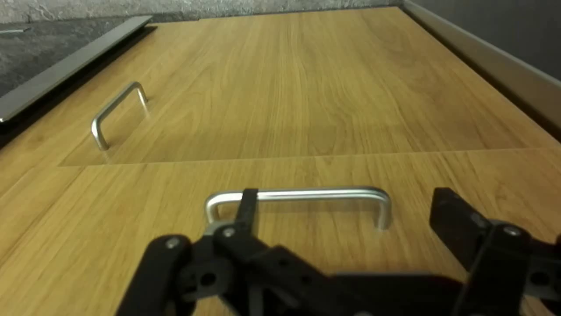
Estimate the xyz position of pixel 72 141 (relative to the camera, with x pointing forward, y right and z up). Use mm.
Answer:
(315, -205, 17)

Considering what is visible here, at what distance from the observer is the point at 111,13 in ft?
2.438

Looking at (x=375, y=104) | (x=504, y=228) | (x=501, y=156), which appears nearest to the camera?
(x=504, y=228)

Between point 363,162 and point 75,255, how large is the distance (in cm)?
21.2

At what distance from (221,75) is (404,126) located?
0.249 metres

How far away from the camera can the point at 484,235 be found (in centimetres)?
12.1

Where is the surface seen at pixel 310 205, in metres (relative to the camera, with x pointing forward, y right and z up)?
(0.225, 0.020, -0.033)

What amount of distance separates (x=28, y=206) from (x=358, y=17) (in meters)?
0.609

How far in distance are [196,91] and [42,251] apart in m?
0.243

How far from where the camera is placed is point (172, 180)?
0.257m

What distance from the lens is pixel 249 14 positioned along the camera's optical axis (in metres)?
0.744

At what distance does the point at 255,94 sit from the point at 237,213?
0.900 feet

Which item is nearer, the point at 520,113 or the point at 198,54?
the point at 520,113

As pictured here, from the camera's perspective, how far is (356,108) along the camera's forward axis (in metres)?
0.346

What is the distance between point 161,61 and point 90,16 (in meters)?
0.413

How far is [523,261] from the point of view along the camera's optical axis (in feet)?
0.301

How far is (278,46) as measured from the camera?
52.1 cm

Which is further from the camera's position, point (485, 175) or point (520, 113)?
point (520, 113)

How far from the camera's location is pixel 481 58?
0.416 m

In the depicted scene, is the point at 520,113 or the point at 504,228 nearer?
the point at 504,228

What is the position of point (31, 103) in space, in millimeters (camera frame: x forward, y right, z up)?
(350, -272, 60)

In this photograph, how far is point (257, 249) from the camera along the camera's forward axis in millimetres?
103

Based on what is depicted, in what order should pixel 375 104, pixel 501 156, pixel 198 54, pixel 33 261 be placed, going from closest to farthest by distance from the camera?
pixel 33 261 < pixel 501 156 < pixel 375 104 < pixel 198 54
